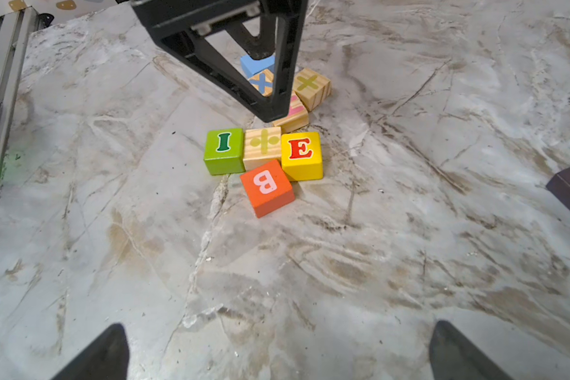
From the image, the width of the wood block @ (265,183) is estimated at 29 millimeters.
